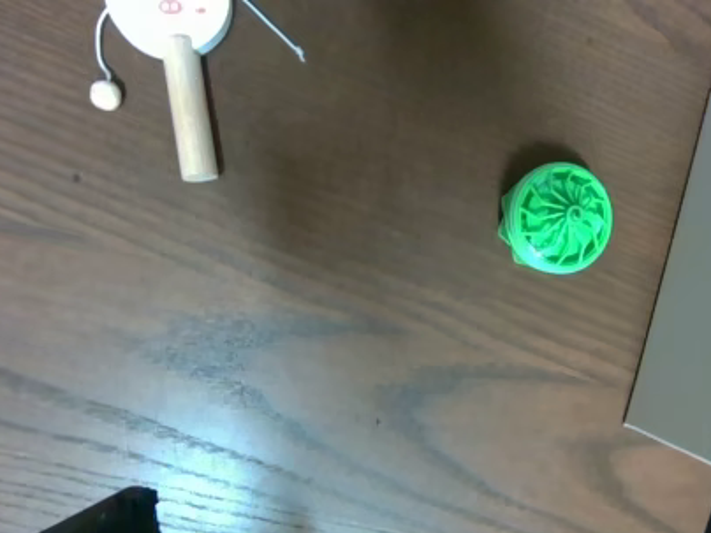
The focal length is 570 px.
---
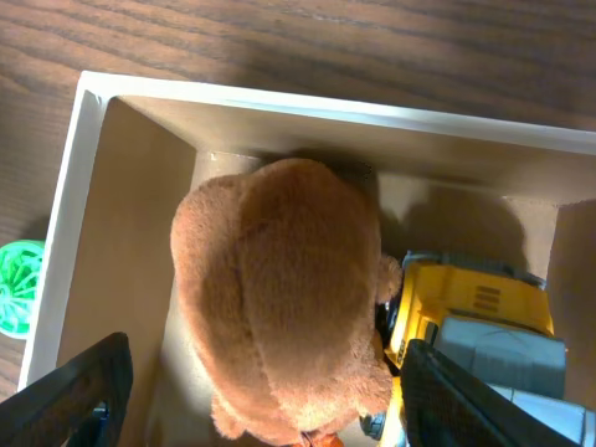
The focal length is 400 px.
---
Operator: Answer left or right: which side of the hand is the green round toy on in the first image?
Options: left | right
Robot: right
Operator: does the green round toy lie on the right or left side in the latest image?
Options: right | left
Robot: left
